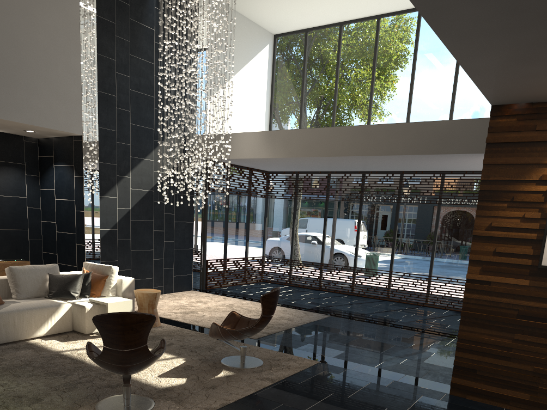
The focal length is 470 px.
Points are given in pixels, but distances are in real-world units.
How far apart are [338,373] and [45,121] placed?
18.9 feet

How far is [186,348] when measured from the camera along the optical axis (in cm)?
564

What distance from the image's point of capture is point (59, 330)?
19.4 ft

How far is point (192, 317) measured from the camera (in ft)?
24.6

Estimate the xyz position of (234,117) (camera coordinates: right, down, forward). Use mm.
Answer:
(-885, -1882, 11279)

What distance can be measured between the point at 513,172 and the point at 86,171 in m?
6.41

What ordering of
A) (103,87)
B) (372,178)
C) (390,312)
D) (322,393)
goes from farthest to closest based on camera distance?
(372,178) → (390,312) → (103,87) → (322,393)

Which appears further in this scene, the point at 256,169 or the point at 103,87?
the point at 256,169

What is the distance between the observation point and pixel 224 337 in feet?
16.7

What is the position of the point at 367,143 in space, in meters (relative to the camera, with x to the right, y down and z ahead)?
(1.60, -1.00, 8.46)

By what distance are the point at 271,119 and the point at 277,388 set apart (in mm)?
8838

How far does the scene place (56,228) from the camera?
8.48 m

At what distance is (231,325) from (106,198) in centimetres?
410

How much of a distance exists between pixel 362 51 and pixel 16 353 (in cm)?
916

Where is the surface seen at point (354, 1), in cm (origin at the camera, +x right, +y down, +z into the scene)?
(161, -389, 1048)

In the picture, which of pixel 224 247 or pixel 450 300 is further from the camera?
pixel 224 247

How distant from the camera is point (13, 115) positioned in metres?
7.16

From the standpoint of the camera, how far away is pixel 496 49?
3.26m

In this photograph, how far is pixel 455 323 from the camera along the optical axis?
829cm

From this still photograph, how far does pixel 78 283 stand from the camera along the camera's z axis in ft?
21.0

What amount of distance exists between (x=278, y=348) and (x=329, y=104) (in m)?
7.03

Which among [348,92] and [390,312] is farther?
[348,92]

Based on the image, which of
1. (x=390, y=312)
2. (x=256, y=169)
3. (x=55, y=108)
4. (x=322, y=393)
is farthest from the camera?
(x=256, y=169)
